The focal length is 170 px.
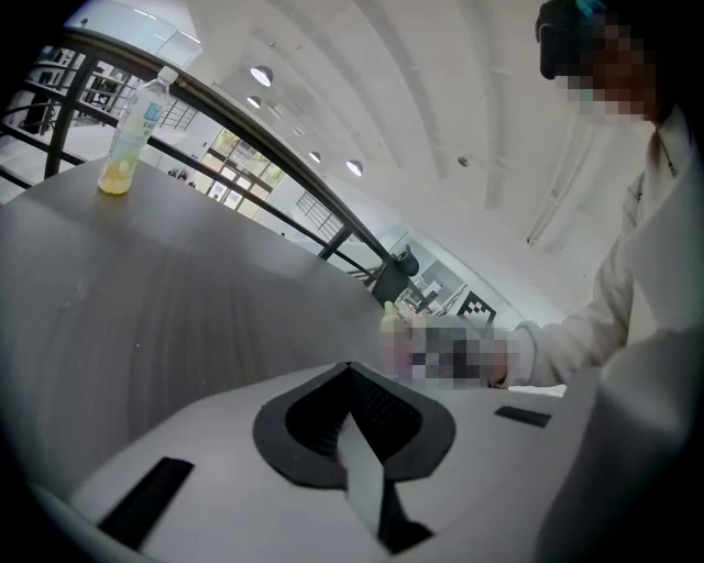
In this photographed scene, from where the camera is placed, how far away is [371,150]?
4321mm

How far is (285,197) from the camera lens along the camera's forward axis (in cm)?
630.9

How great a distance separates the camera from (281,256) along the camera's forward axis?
0.463m

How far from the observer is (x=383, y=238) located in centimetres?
526.4

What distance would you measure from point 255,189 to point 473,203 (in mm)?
7736

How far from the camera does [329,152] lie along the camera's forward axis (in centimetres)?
556.5

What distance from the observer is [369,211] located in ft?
16.207

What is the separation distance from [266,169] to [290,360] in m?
8.013

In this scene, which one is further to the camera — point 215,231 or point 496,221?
point 496,221

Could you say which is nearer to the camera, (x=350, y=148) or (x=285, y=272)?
(x=285, y=272)

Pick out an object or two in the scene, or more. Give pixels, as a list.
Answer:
- bottle (130, 136)

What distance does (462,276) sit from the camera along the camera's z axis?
14.097 ft

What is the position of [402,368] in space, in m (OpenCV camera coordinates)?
(0.068, 0.116, 0.193)

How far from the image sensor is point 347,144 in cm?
475.6

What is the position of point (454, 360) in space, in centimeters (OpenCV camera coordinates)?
(13.2, 10.0, 17.4)

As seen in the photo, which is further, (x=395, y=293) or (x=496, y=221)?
(x=496, y=221)

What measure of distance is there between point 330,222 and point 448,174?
3908mm

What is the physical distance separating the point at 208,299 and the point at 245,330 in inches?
2.65
